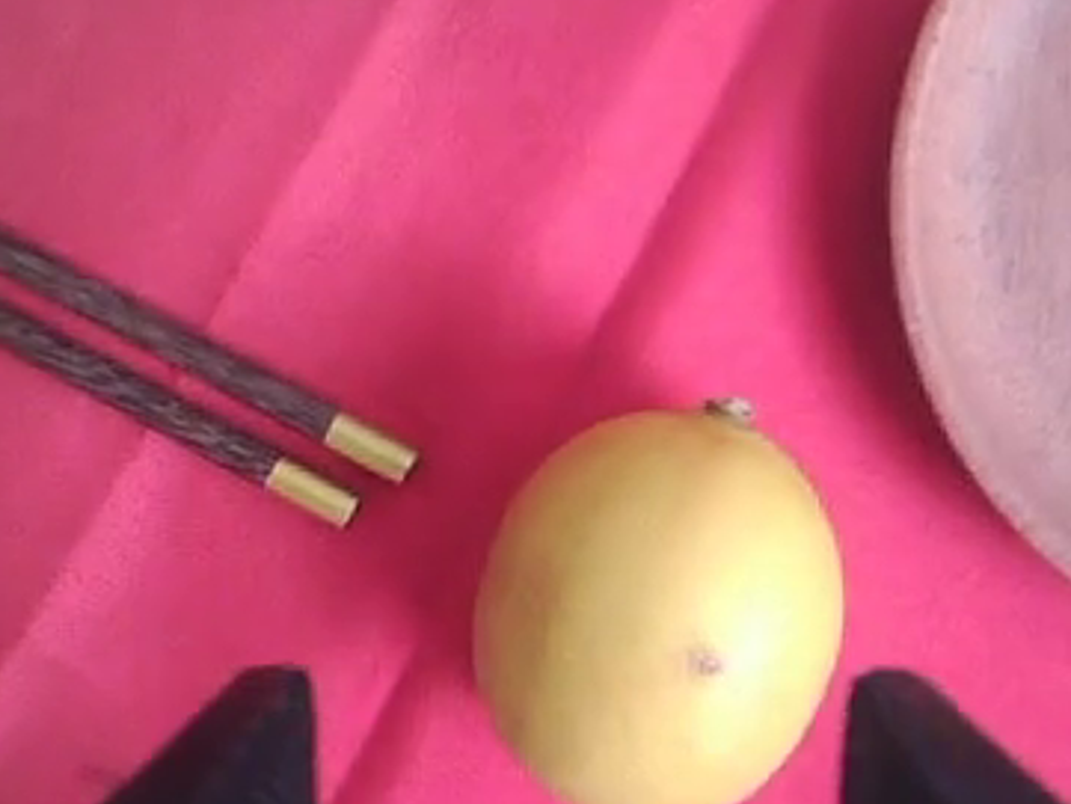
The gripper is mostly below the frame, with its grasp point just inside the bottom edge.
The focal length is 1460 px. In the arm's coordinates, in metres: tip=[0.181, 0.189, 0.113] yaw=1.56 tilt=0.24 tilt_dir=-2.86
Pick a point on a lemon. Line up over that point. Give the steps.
Lemon: at (660, 615)
Spot straight below the gripper: (614, 551)
Offset right in the image ~ 0.006 m
Offset up in the image ~ -0.008 m
Image right, in the arm's axes = (cos(yaw), sin(yaw)) = (cos(1.56), sin(1.56)) = (0.011, 1.000)
Image up, in the arm's axes = (-sin(yaw), cos(yaw)) = (-1.000, 0.011)
Move = offset right * image right + offset up * image up = 0.006 * (0.011, 1.000) + (-0.008) * (-1.000, 0.011) = (0.008, 0.006) m
Target = tip + move = (0.181, 0.189) + (0.008, 0.006) = (0.189, 0.195) m
Distance to move = sqrt(0.008**2 + 0.006**2) = 0.010 m
Lined up before moving (within 0.02 m)? 0.010 < 0.02, so yes
